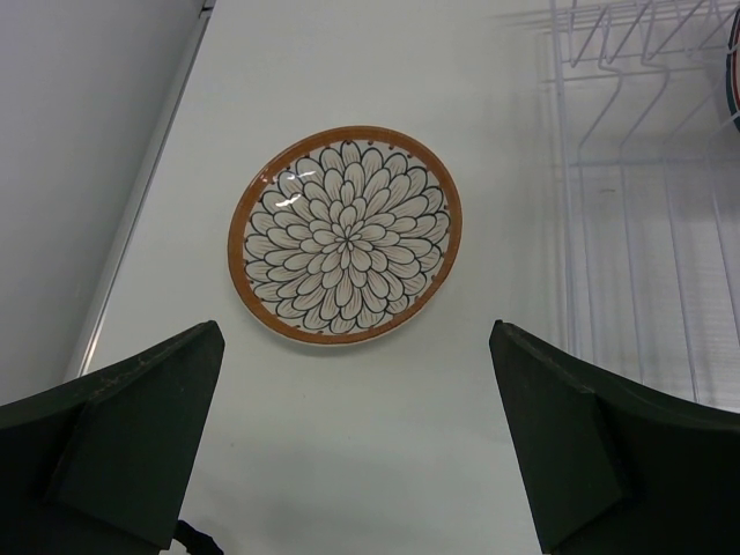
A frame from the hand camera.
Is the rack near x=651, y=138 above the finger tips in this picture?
yes
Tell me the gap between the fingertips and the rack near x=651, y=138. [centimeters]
approx. 36.6 cm
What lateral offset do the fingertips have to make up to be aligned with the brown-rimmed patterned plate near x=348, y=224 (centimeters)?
left by 1.5 cm
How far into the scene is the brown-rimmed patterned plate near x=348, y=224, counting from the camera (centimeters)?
approx. 41.0 cm
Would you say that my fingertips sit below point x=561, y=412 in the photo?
no
